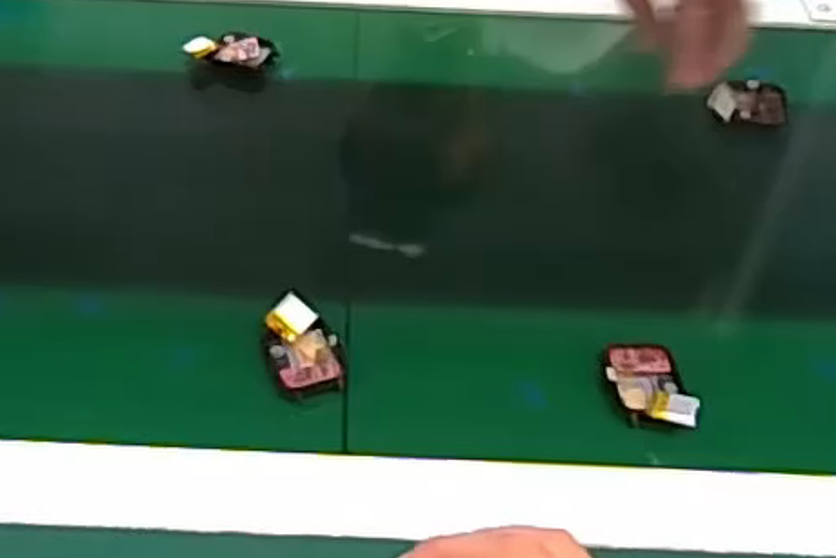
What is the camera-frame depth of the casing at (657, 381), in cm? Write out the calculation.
Edges: (623, 343), (674, 428)
True size across the line of sight ≈ 5.0 cm
Size in pixels = √((674 − 623)² + (428 − 343)²) = 99 px
Focal length ≈ 1030 px
Depth = focal length × true size ÷ size in pixels = 1030 × 5.0 ÷ 99 = 52.0 cm
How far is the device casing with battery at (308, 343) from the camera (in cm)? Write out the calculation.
Edges: (294, 290), (294, 398)
True size across the line of sight ≈ 5.6 cm
Size in pixels = 398 − 290 = 108 px
Depth = focal length × true size ÷ size in pixels = 1030 × 5.6 ÷ 108 = 53.4 cm
